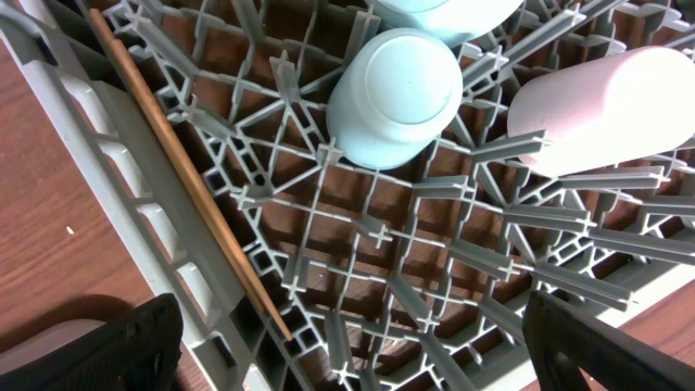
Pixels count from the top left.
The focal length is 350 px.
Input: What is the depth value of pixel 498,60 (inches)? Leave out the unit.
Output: 7.6
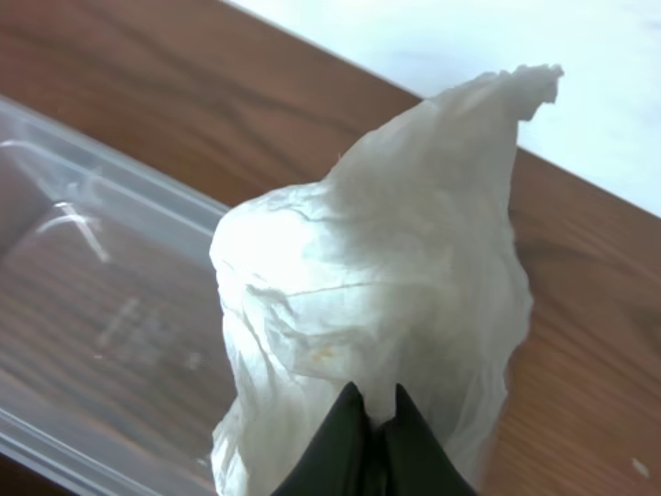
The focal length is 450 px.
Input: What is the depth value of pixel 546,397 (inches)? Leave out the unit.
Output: 11.9
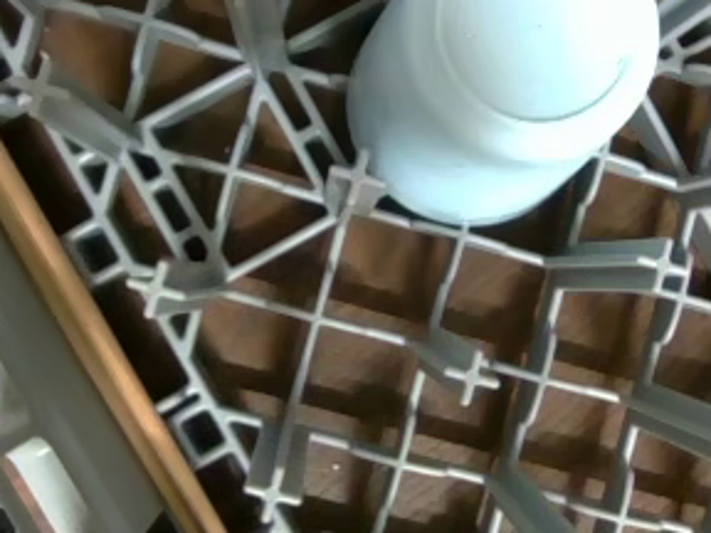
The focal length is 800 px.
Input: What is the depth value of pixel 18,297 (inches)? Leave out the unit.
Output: 9.3
